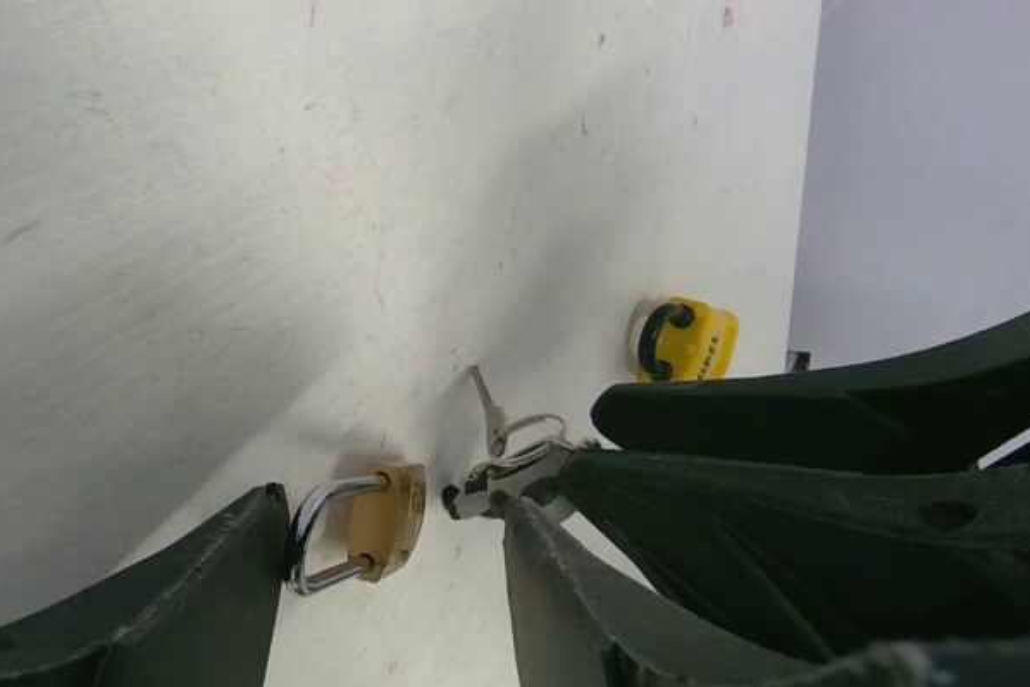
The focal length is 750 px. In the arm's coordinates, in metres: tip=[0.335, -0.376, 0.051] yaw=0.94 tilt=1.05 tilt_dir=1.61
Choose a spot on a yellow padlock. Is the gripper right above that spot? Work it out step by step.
Yellow padlock: at (691, 338)
Spot straight below the gripper: (263, 465)
Error right in the image ≈ 0.233 m
Error up in the image ≈ -0.006 m (as if seen from straight overhead; perspective puts the point's pixel above the landing spot)
Image right, in the arm's axes = (cos(yaw), sin(yaw)) = (cos(0.94), sin(0.94)) = (0.590, 0.808)
Image up, in the arm's axes = (-sin(yaw), cos(yaw)) = (-0.808, 0.590)
Move = error right · image right + error up · image up = 0.233 · (0.590, 0.808) + (-0.006) · (-0.808, 0.590) = (0.142, 0.185) m
New position = tip + move = (0.335, -0.376) + (0.142, 0.185) = (0.477, -0.191) m
Distance to move = √(0.142² + 0.185²) = 0.233 m
Lined up (within 0.02 m)? 0.233 ≥ 0.02, so no
